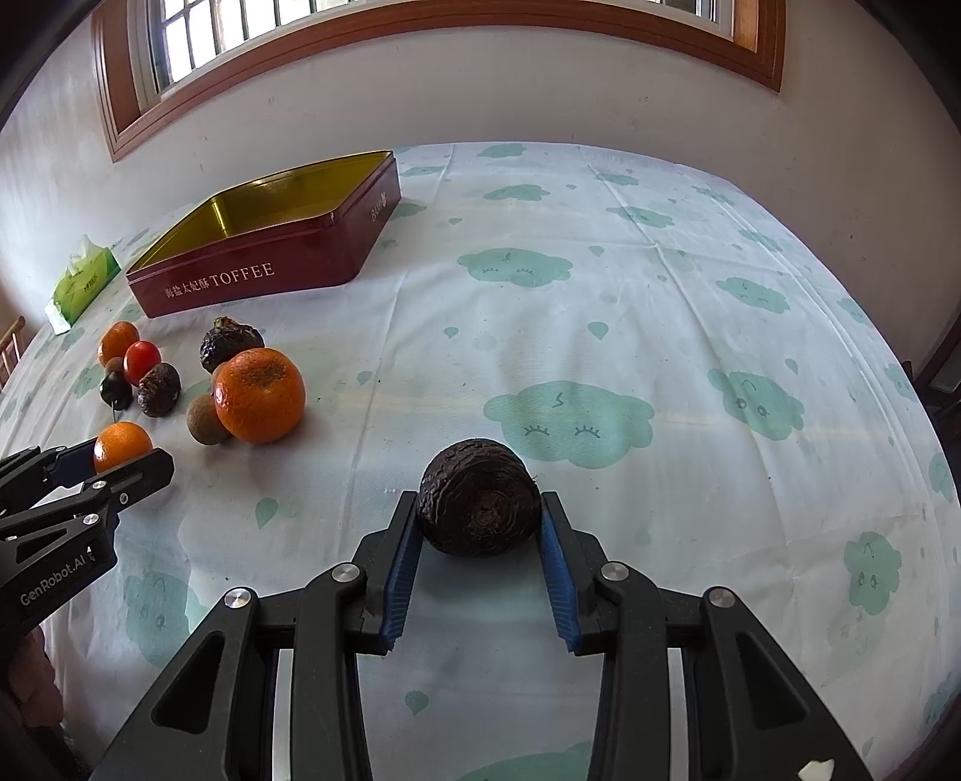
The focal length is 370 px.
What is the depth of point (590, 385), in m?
0.164
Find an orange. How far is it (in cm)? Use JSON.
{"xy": [258, 388], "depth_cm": 13.1}
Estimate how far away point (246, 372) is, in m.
0.130
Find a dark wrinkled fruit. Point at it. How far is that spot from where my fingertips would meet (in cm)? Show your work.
Where the fingertips would meet: pixel (481, 510), depth ~ 12.9 cm
Dark wrinkled fruit: pixel (478, 500), depth ~ 10.5 cm
Forward = object depth - fingertip depth = 10.5 - 12.9 = -2.4 cm
Right of the fingertips ~ -0.1 cm
Down from the fingertips ~ -1.0 cm
Straight-line distance = sqrt(forward**2 + right**2 + down**2) = sqrt((-2.4)**2 + (-0.1)**2 + (-1.0)**2) = 2.6 cm
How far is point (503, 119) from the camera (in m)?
0.502
